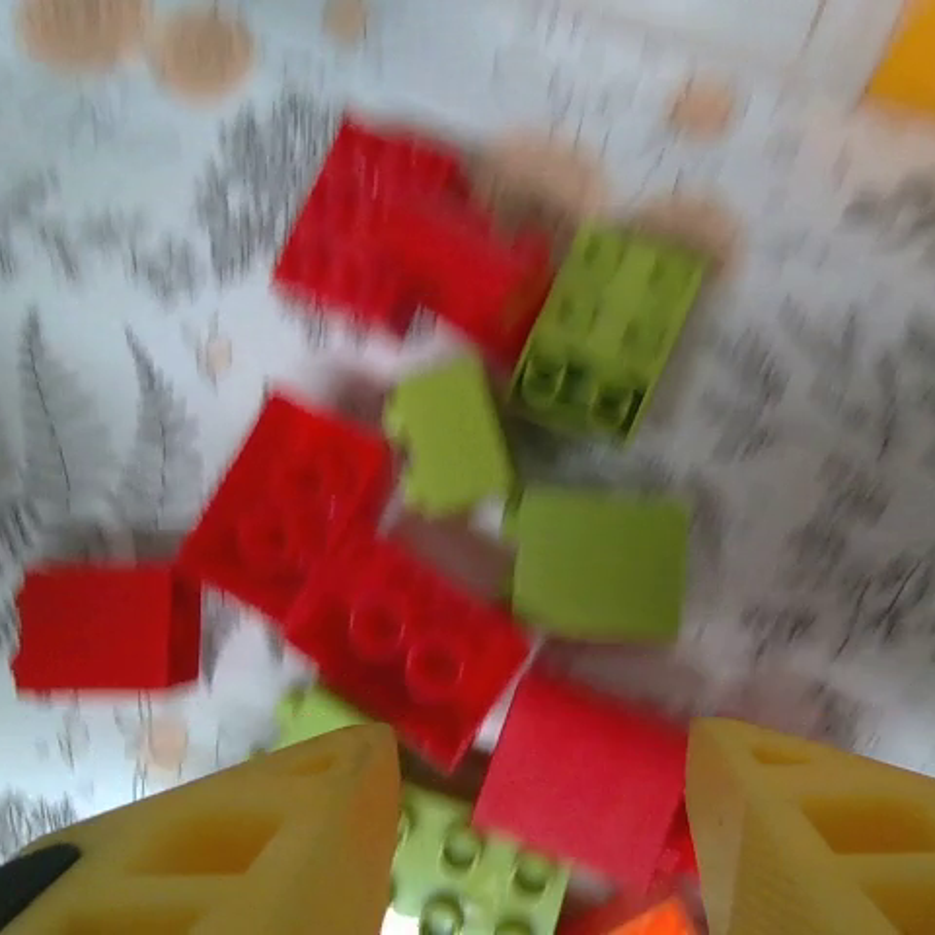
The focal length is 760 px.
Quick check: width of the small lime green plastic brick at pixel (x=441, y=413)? about 2.1 cm
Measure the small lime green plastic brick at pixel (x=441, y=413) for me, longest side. about 3.1 cm
